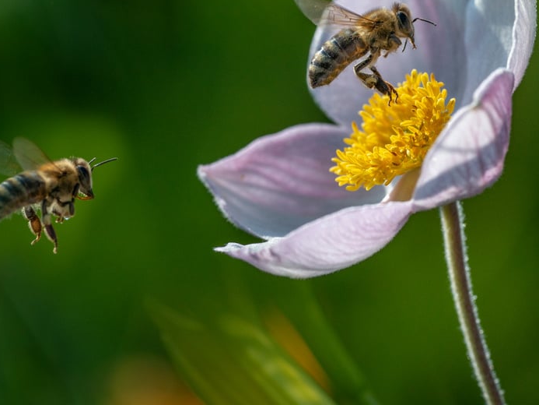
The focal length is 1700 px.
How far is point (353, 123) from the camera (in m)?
0.22
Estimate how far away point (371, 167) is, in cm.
20.8
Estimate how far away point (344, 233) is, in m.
0.18
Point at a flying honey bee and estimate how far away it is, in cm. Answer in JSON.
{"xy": [356, 39], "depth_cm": 20.2}
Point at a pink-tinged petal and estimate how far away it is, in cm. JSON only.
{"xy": [327, 241], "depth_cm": 17.8}
